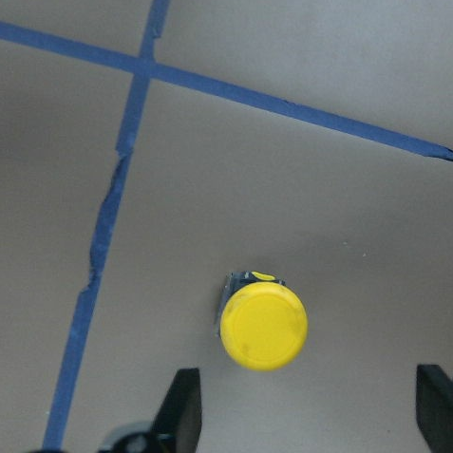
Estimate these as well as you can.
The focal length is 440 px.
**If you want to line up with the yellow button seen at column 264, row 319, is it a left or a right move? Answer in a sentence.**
Measured against the claw, the yellow button seen at column 264, row 319 lies left.

